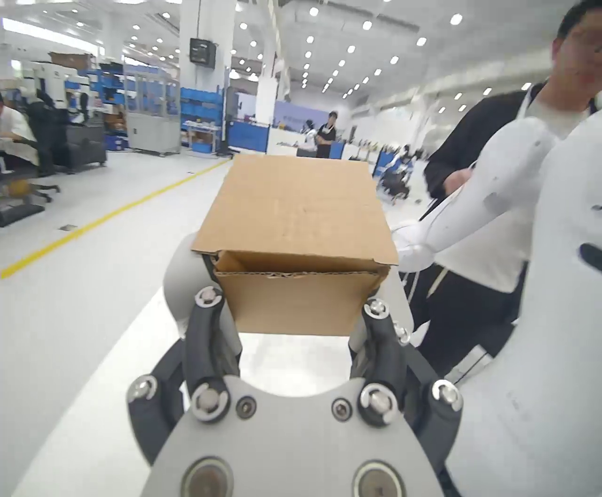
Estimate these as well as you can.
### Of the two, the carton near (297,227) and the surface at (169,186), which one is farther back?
The surface at (169,186) is deeper.

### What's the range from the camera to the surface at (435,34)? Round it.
That's 5.7 m.

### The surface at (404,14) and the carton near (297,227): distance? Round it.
Roughly 8.7 m.

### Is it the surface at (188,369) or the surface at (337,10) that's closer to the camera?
The surface at (188,369), by the look of it.

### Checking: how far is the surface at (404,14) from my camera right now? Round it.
5.4 m from the camera.

